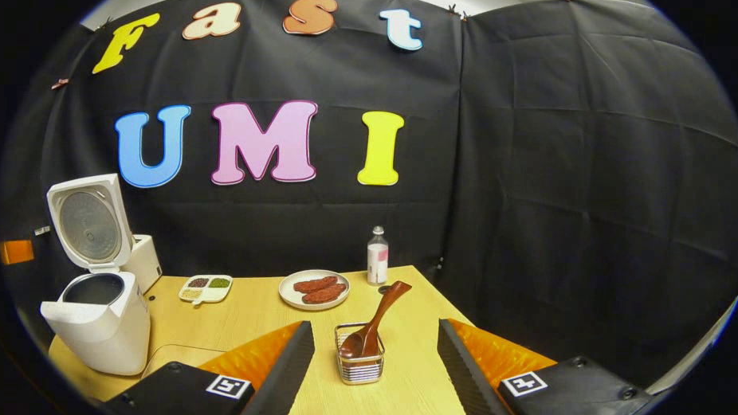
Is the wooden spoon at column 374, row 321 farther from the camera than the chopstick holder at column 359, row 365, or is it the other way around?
The wooden spoon.

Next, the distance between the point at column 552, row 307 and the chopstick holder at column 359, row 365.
Approx. 72.4 cm.

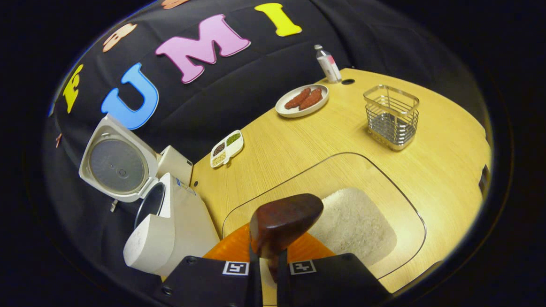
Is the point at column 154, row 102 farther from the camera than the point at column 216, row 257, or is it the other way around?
The point at column 154, row 102.

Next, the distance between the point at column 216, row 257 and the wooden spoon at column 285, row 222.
Approx. 5.5 cm.

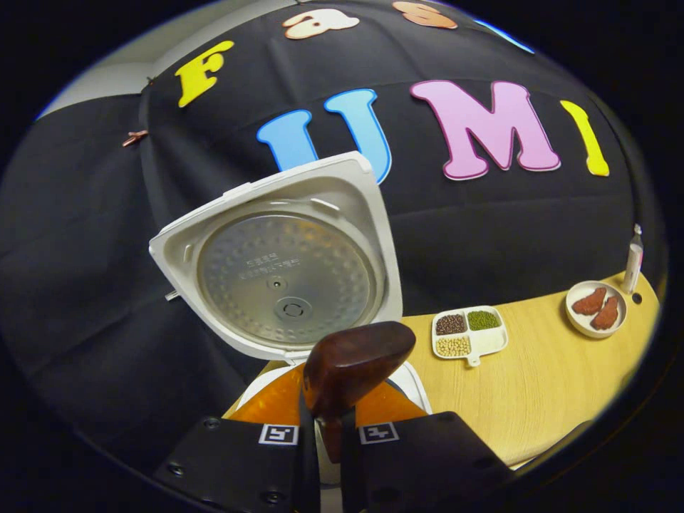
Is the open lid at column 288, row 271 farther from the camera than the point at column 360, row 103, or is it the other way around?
The point at column 360, row 103.

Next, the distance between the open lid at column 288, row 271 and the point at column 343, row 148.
Approx. 41.6 cm.

